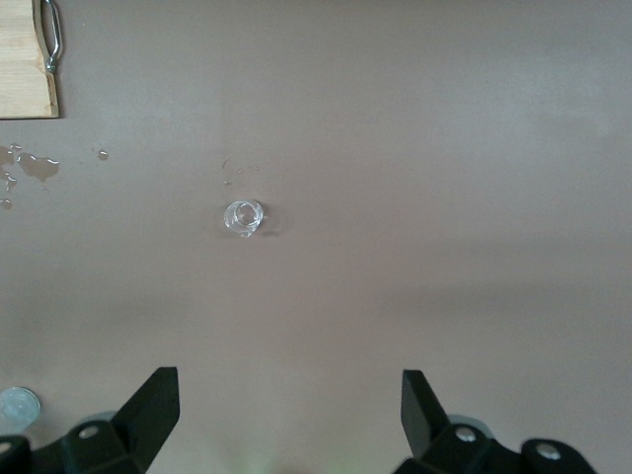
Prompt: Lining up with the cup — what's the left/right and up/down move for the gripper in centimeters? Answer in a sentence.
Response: It needs 9.9 centimetres left and 4.4 centimetres up.

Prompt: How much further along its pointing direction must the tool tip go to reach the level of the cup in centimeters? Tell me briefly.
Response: The cup: 43.2 centimetres.

